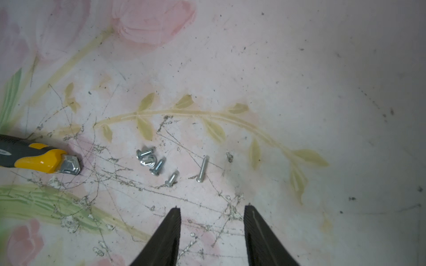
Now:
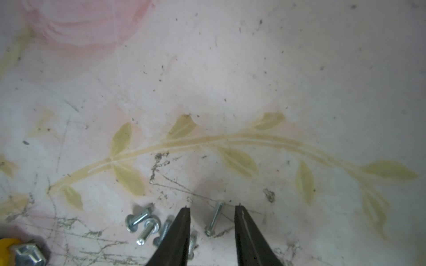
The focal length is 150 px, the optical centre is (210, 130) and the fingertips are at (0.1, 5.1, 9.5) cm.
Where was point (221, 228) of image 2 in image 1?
[194, 173]
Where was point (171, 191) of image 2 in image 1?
[169, 141]
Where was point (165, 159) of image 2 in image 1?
[169, 119]
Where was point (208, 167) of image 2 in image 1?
[195, 131]
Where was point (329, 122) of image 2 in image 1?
[276, 117]
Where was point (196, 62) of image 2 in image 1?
[201, 64]
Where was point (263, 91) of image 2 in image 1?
[238, 90]
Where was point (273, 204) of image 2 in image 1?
[231, 164]
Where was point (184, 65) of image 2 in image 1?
[194, 64]
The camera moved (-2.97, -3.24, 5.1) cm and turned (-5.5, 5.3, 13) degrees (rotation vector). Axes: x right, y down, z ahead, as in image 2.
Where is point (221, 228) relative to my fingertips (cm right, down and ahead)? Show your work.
Same point in image 1: (194, 173)
Lens distortion: small
Corrected for the turn = (194, 173) rotated by (5.5, -5.3, -13) degrees = (189, 162)
Parallax in y = 162 − 228 = -66 px
Pixels from centre = 162 − 130 = 32 px
Depth = (focal length × move down − pixels from centre × move ahead) / parallax = (150 × (-3.24) − 32 × 5.1) / (-66) = (-486 − 163.2) / (-66) = -649.2 / (-66) = 9.8 cm
Right of the camera ≈ 0.7 cm
Down from the camera ≈ 6.0 cm
Offset = (right, down, depth) − fingertips = (0.7, 6.0, 9.8) − (0.1, 5.1, 9.5) = (0.6, 0.9, 0.3) cm
Would the fingertips close on that exact spot? maybe
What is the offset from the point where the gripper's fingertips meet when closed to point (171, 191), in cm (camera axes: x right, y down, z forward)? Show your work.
Same point in image 1: (169, 141)
Lens distortion: small
Corrected for the turn = (169, 141) rotated by (5.5, -5.3, -13) degrees = (156, 138)
Parallax in y = 138 − 191 = -53 px
Pixels from centre = 138 − 130 = 8 px
Depth = (focal length × move down − pixels from centre × move ahead) / parallax = (150 × (-3.24) − 8 × 5.1) / (-53) = (-486 − 40.8) / (-53) = -526.8 / (-53) = 9.9 cm
Right of the camera ≈ -2.6 cm
Down from the camera ≈ 3.8 cm
Offset = (right, down, depth) − fingertips = (-2.6, 3.8, 9.9) − (0.1, 5.1, 9.5) = (-2.7, -1.3, 0.4) cm
Would the fingertips close on that exact spot? maybe
